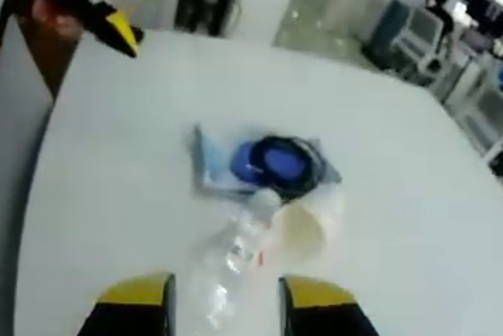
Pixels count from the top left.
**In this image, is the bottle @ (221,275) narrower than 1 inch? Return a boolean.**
false

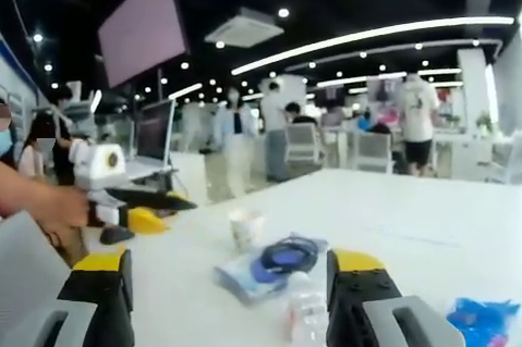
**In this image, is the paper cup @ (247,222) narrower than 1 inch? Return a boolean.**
false

